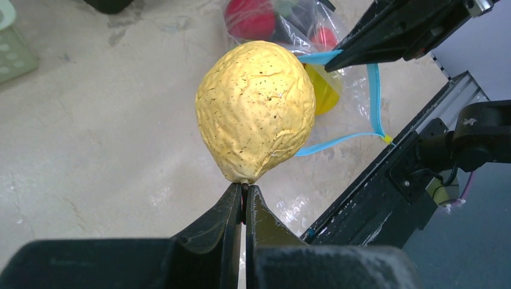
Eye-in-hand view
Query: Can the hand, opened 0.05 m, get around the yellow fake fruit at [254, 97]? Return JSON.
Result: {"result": false}
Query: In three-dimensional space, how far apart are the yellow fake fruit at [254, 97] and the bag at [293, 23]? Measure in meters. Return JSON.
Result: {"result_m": 0.281}
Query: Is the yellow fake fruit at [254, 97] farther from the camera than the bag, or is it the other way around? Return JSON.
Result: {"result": "bag"}
